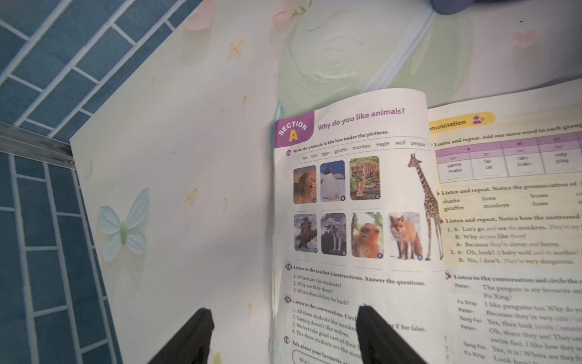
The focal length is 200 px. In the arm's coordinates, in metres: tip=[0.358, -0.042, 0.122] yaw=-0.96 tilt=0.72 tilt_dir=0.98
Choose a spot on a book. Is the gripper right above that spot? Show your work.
Book: pixel (429, 224)
Going straight down, the gripper lands at: (318, 269)
Error right in the image ≈ 0.090 m
Error up in the image ≈ 0.037 m
Image right, in the arm's axes = (cos(yaw), sin(yaw)) = (cos(-0.96), sin(-0.96)) = (0.574, -0.819)
Image up, in the arm's axes = (-sin(yaw), cos(yaw)) = (0.819, 0.574)
Move = error right × image right + error up × image up = 0.090 × (0.574, -0.819) + 0.037 × (0.819, 0.574) = (0.082, -0.052) m
Goal = tip + move = (0.358, -0.042) + (0.082, -0.052) = (0.440, -0.094) m
Length of the move = √(0.082² + (-0.052)²) = 0.097 m
Lined up (within 0.02 m)? 0.097 ≥ 0.02, so no
